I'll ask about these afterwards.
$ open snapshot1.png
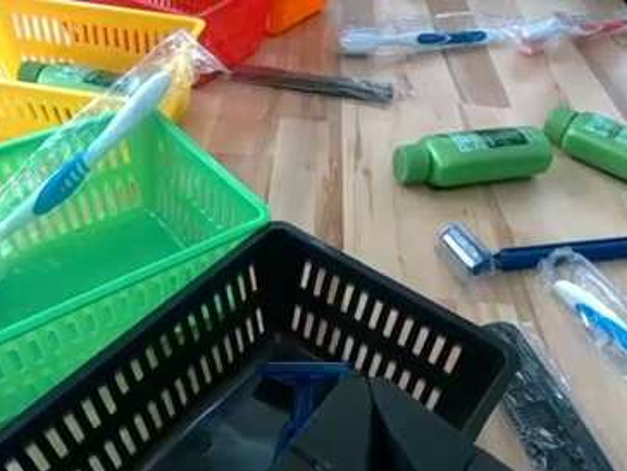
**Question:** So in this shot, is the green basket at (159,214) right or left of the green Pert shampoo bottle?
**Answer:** Left

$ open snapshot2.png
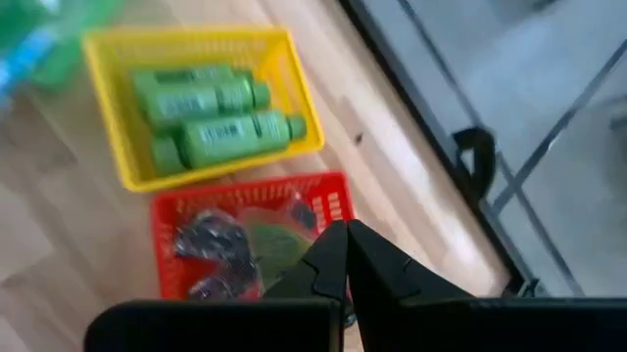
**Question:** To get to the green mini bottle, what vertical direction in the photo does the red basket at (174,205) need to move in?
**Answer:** Up

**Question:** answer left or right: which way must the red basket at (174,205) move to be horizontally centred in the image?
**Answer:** Right

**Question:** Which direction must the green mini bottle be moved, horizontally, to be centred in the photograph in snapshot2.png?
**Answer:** Right

